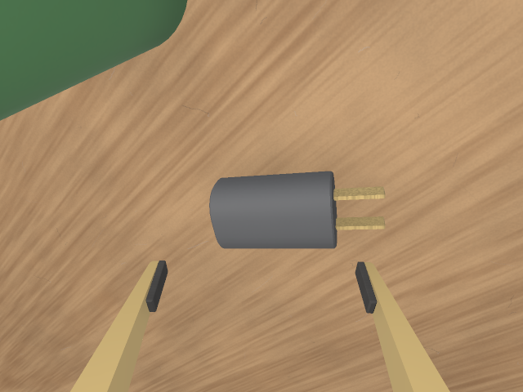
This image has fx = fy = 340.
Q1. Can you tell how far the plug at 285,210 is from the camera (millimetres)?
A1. 117 millimetres

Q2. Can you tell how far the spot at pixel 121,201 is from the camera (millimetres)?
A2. 163 millimetres

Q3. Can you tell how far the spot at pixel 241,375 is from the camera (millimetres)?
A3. 210 millimetres

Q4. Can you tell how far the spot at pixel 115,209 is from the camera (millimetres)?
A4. 167 millimetres

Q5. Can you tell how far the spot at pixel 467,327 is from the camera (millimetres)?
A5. 154 millimetres

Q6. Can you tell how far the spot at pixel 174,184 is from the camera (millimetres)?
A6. 152 millimetres

